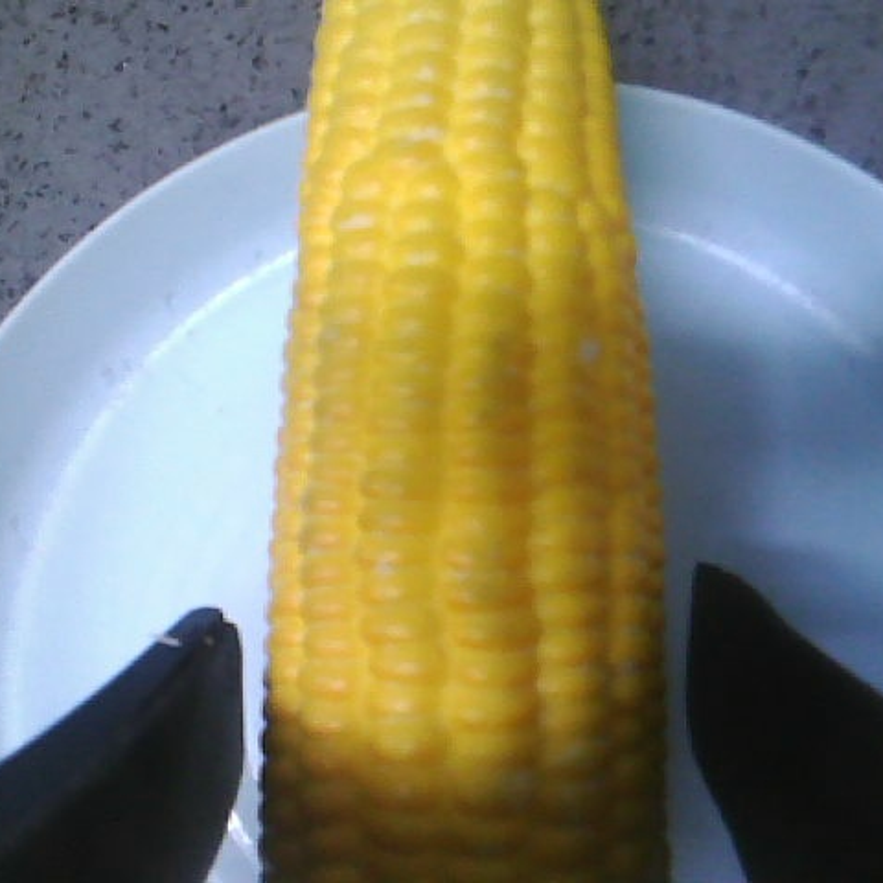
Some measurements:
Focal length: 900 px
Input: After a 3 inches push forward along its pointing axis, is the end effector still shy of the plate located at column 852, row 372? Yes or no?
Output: No.
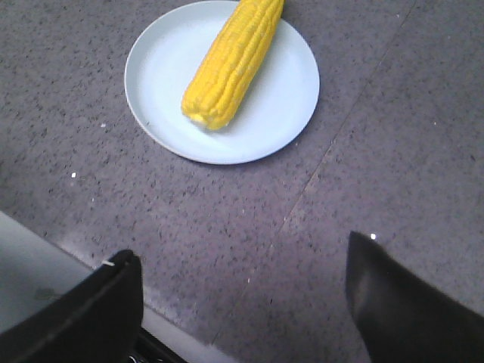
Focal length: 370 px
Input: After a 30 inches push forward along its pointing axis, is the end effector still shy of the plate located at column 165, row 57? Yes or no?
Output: No.
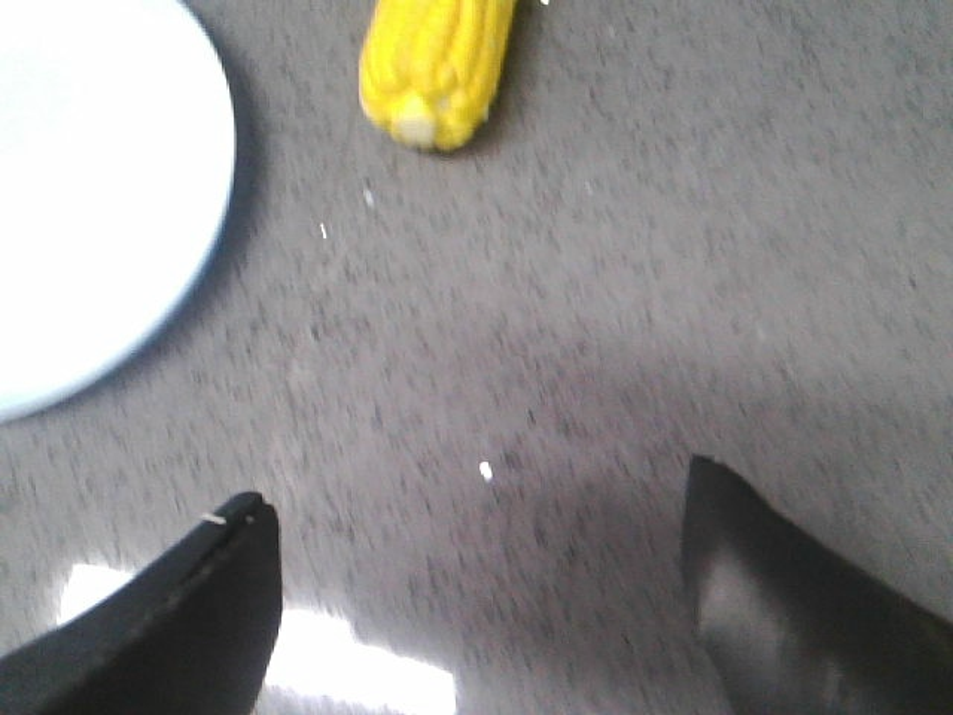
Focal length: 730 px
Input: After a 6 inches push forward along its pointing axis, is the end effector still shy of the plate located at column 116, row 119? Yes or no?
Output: Yes.
